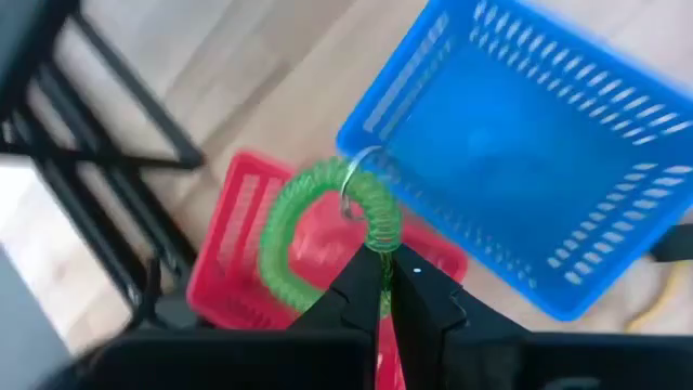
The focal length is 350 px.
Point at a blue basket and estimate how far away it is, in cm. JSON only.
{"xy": [533, 134], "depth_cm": 21.6}
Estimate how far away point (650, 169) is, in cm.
18.7
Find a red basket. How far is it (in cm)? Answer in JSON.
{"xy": [230, 297], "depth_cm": 25.2}
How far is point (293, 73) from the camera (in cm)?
26.5
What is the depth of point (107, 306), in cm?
33.4
